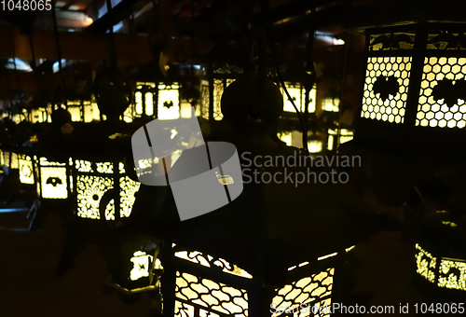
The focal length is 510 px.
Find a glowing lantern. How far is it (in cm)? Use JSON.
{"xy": [103, 188], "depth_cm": 159.8}
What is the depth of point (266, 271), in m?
0.733
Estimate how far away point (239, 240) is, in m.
0.774
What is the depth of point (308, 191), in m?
0.820
